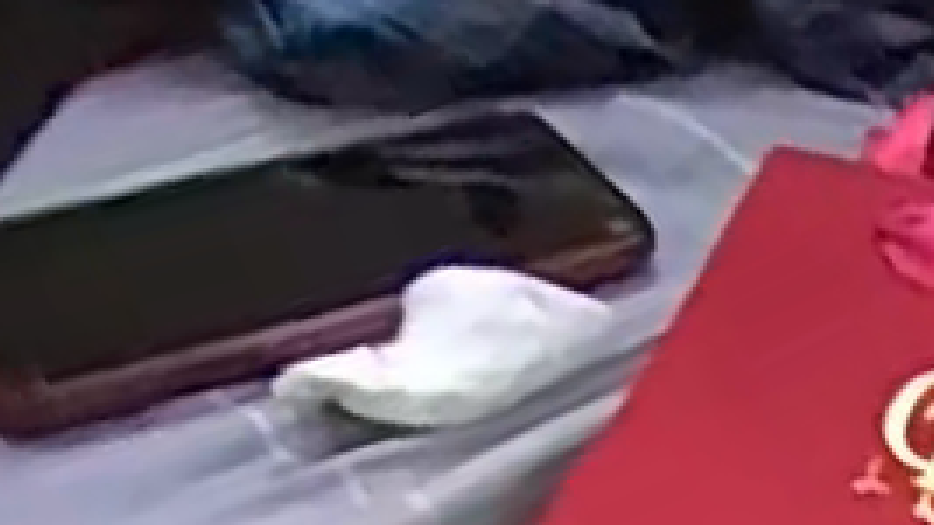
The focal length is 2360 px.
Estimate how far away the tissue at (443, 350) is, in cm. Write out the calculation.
Edge pixels: (273, 394), (611, 312)
Real size ≈ 7.7 cm
Size in the image = √((611 − 273)² + (394 − 312)²) = 348 px
Depth = focal length × real size / size in the image = 2360 × 7.7 / 348 = 52.2 cm
